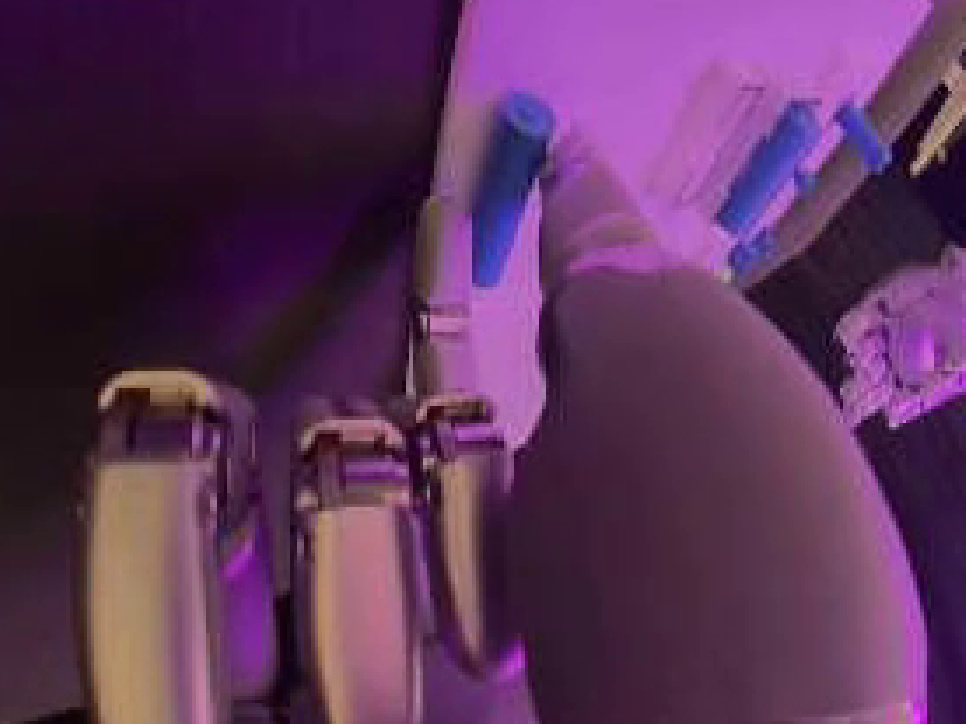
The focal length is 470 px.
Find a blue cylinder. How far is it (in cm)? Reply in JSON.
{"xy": [523, 127], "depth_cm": 11.2}
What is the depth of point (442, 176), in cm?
13.0
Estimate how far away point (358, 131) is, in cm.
10.4
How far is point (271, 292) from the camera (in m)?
0.12
